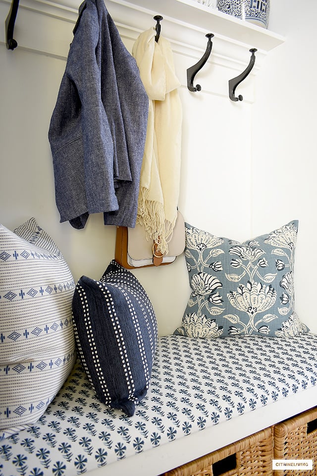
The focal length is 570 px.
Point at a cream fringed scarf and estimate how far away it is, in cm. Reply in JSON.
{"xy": [160, 139], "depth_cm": 209.6}
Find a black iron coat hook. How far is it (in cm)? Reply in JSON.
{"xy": [199, 65], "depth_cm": 219.5}
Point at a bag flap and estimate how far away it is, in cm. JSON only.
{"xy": [146, 245], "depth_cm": 211.2}
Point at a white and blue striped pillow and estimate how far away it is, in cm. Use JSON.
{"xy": [116, 336], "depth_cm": 165.5}
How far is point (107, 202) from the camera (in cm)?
175.4
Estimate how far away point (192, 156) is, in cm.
230.9
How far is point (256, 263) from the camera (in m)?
2.16
